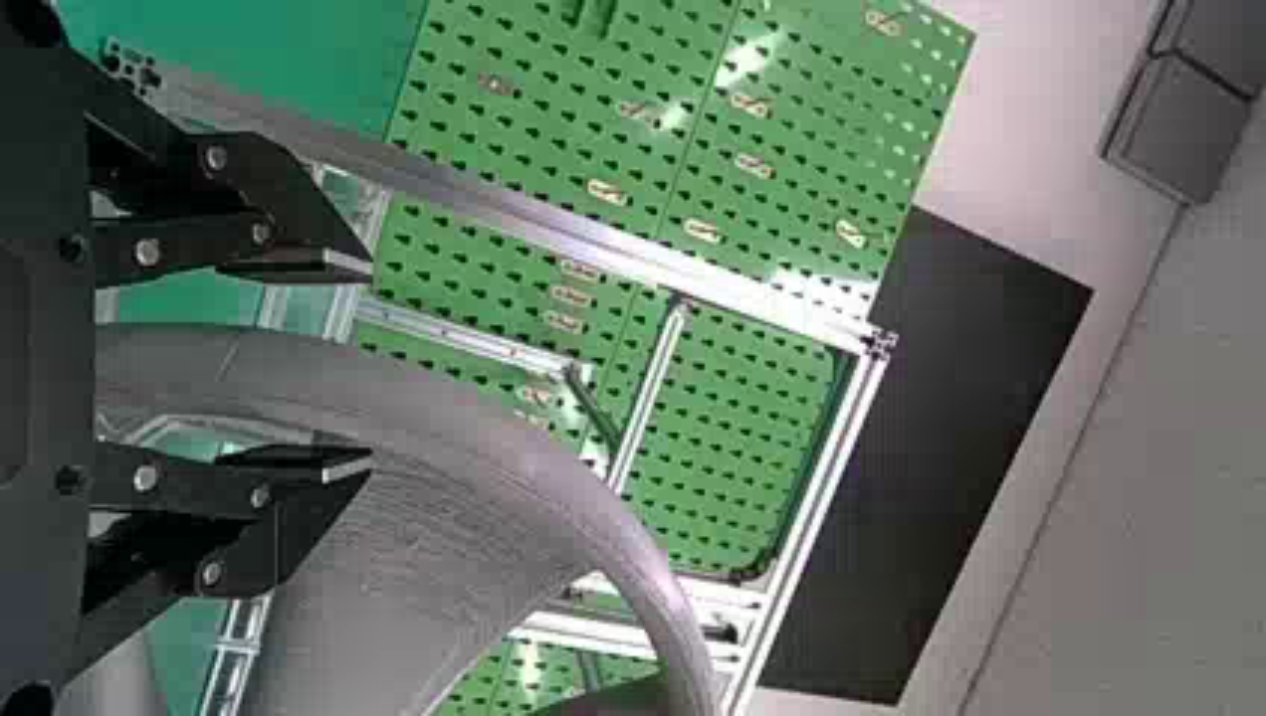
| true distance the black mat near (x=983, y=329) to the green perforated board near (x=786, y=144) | 70.1 cm |
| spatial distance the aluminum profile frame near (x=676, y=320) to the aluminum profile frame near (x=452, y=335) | 51.2 cm |
